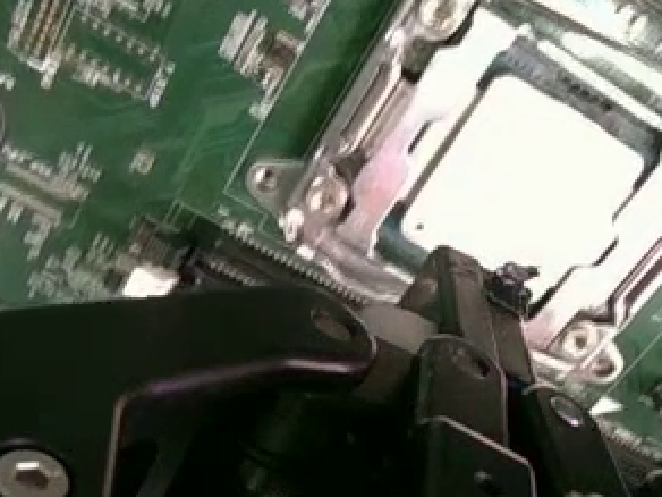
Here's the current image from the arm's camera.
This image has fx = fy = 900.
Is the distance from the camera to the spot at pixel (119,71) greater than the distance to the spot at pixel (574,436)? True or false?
True
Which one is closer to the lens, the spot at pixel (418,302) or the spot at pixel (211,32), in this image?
The spot at pixel (418,302)
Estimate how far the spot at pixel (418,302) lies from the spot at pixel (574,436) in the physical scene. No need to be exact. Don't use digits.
Forty-four millimetres
